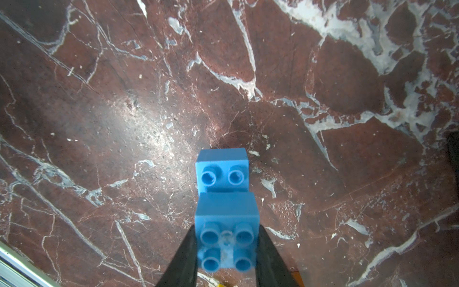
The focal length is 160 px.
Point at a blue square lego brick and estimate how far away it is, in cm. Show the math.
Pixel: (222, 164)
Edges: (196, 172), (248, 169)
Apparent size = sqrt((248 - 196)**2 + (172 - 169)**2) = 52 px
Actual size ~ 3.1 cm
Depth = focal length * actual size / apparent size = 160 * 3.1 / 52 = 9.5 cm
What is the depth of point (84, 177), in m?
0.17
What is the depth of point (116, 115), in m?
0.15
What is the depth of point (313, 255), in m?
0.19
